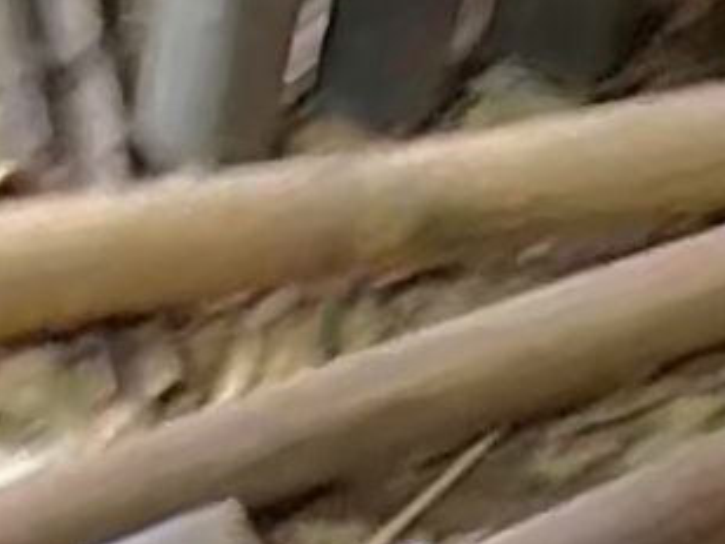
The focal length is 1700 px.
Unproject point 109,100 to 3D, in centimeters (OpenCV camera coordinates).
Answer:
(-12.8, -8.7, 86.8)

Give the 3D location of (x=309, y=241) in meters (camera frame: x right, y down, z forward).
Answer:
(-0.023, -0.013, 0.750)

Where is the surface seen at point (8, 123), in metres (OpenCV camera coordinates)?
(-0.184, -0.077, 0.888)

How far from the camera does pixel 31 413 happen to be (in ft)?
2.54

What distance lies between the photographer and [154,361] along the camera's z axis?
0.76 metres

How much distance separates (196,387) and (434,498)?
0.401 feet

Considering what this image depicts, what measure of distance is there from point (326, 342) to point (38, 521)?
176mm

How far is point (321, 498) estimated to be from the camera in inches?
28.05

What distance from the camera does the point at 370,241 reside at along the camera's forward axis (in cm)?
75.1

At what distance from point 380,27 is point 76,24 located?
17.7cm

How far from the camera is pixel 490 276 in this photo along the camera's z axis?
0.80 m

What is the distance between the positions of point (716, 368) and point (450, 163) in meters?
0.15

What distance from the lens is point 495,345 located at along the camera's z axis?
728 millimetres

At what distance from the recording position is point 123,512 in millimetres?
680

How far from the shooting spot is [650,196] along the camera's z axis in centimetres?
77.4

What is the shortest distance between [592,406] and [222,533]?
0.19 meters

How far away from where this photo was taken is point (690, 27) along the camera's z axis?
0.89 meters
